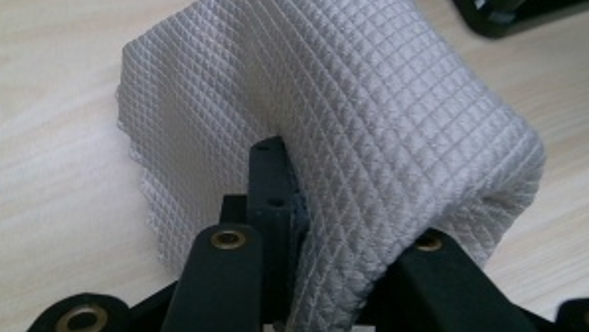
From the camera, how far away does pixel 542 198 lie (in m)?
0.186

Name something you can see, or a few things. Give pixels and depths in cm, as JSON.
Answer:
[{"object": "cloth", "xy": [340, 123], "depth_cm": 8.4}]

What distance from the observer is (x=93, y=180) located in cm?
16.9

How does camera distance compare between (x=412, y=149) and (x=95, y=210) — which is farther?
(x=95, y=210)

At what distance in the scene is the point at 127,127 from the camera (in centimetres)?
17.0

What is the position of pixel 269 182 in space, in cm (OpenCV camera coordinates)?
(-0.5, 0.3, 8.9)

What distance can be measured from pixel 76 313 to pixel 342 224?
0.147ft

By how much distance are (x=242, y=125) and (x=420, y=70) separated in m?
0.051

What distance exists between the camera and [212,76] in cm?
12.5

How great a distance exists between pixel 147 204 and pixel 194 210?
0.034m

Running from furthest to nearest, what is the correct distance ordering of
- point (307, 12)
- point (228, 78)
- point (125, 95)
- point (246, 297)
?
point (125, 95), point (228, 78), point (307, 12), point (246, 297)

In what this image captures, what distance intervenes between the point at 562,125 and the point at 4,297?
239 mm

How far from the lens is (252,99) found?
0.115 m

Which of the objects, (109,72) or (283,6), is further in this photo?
(109,72)

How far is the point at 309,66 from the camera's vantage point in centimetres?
9.2

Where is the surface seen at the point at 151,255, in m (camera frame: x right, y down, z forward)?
(-0.055, 0.035, 0.163)

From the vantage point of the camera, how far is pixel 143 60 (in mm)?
153

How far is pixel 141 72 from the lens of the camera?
155mm
